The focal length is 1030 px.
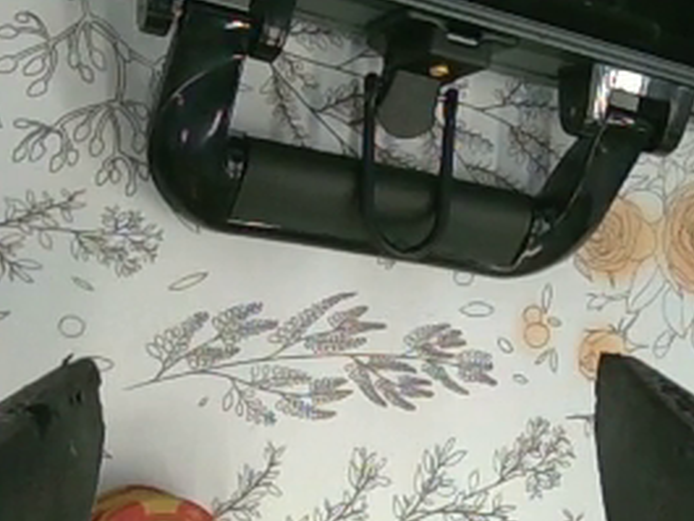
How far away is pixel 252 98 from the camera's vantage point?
286 mm

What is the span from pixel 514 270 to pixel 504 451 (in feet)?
0.192

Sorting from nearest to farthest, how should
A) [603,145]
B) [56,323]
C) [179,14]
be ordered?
[179,14]
[56,323]
[603,145]

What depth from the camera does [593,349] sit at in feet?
1.093

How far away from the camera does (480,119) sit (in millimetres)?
315

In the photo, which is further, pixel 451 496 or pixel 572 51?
pixel 451 496

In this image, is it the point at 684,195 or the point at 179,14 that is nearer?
the point at 179,14

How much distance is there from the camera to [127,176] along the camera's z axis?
27.3cm

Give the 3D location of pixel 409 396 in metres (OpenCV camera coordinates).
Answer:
(0.019, 0.041, 0.307)

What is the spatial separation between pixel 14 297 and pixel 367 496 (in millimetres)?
116

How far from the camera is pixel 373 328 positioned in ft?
0.991

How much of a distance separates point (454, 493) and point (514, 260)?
0.242 ft

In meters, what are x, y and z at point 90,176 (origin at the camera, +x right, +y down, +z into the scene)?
(-0.067, -0.022, 0.270)

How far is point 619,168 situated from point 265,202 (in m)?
0.104

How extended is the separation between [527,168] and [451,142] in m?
0.047

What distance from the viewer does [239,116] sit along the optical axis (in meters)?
0.285

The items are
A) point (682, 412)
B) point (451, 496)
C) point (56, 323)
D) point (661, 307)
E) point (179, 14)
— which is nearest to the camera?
point (682, 412)

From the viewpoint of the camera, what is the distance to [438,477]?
1.020 feet

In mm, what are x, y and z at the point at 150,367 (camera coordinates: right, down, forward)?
(-53, 29, 276)

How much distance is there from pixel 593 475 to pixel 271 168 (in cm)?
15.3

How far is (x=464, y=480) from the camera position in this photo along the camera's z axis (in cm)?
31.5

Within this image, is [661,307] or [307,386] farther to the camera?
[661,307]

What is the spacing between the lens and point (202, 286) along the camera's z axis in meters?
0.282
